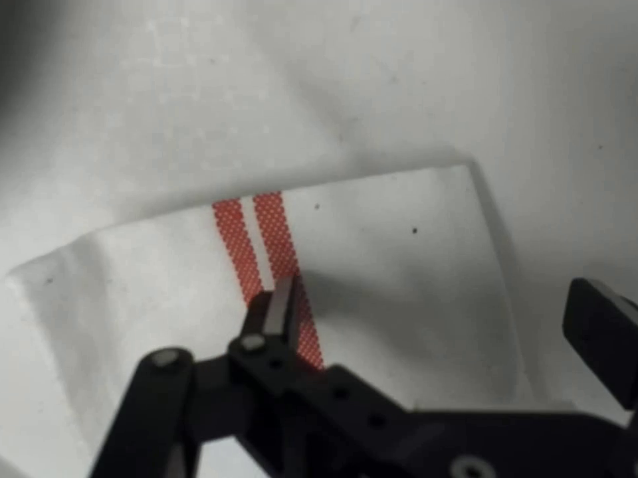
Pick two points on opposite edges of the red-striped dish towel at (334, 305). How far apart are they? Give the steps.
Real size ≈ 16.7 cm
Edge pixels: (47, 349), (501, 281)
Apparent size = sqrt((501 - 47)^2 + (349 - 281)^2) = 459 px
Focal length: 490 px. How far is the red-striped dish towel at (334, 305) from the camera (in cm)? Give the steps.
Distance = focal length * real size / apparent size = 490 * 16.7 / 459 = 17.8 cm
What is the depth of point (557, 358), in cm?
18.7
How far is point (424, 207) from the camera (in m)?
0.167
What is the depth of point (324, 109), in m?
0.166
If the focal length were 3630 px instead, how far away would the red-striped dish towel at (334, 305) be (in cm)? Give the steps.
Distance = focal length * real size / apparent size = 3630 * 16.7 / 459 = 132.1 cm
